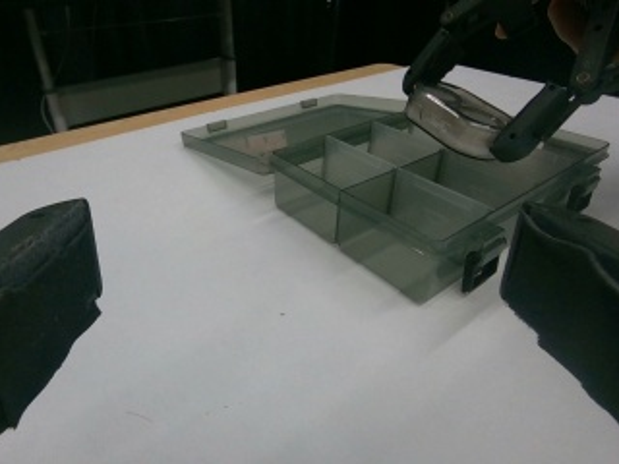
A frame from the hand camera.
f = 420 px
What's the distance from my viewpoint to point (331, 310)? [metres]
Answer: 0.216
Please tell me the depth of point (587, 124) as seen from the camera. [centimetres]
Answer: 47.1
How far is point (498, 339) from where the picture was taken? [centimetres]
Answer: 20.6
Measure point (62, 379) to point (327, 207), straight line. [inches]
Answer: 6.4
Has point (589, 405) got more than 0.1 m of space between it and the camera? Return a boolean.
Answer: true
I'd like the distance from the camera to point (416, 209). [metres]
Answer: 0.257
